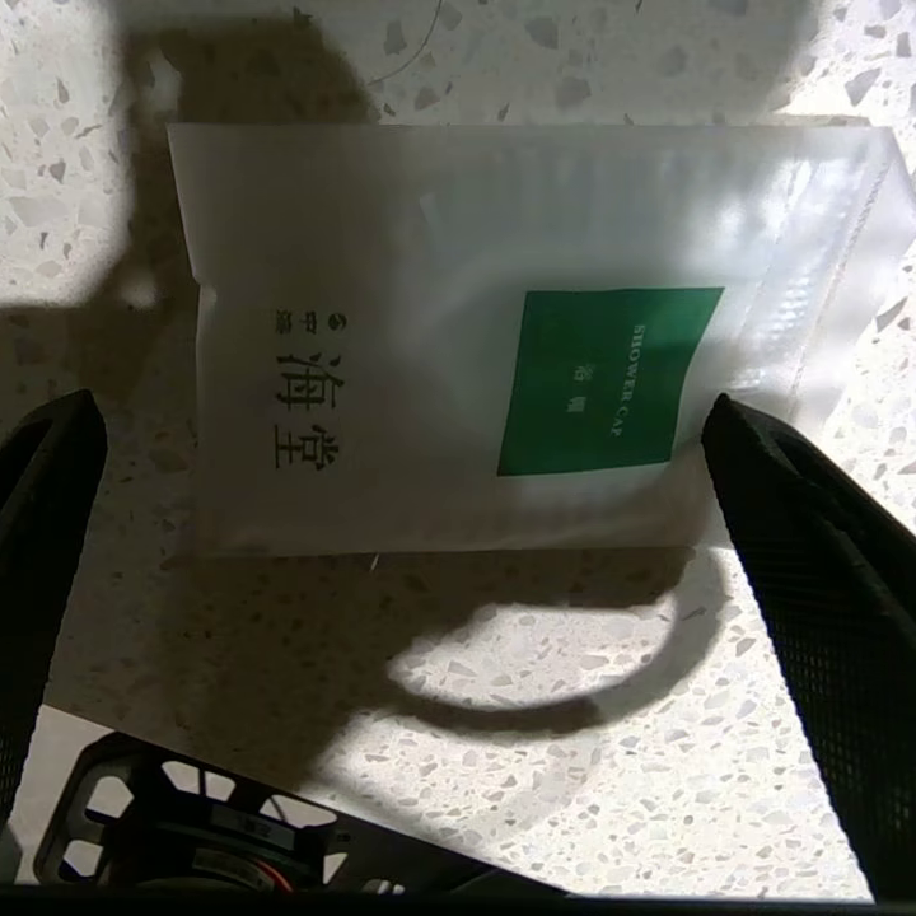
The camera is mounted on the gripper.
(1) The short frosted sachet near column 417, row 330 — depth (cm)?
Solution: 11.8cm.
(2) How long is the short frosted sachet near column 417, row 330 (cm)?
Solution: 9.6cm.
